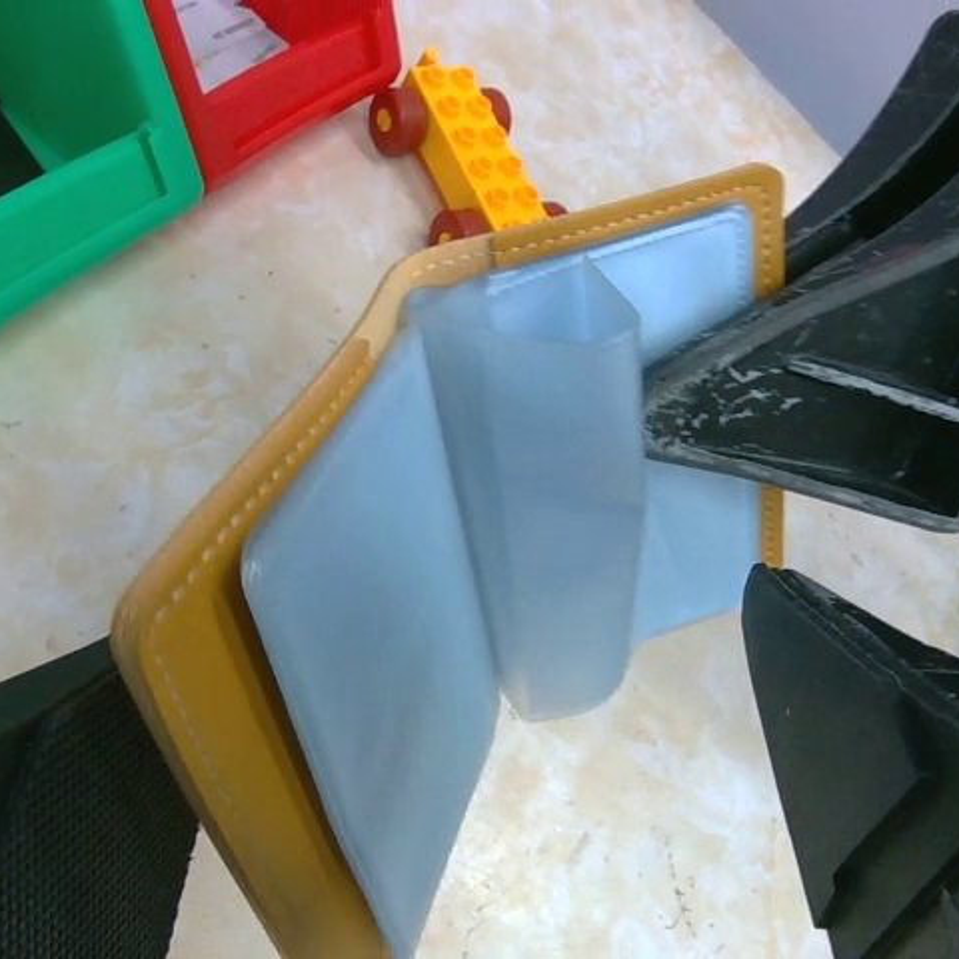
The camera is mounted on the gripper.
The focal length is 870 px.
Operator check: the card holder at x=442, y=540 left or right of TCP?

left

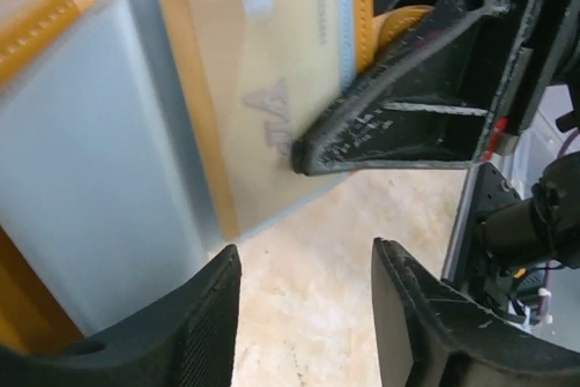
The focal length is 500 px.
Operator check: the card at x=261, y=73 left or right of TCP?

left

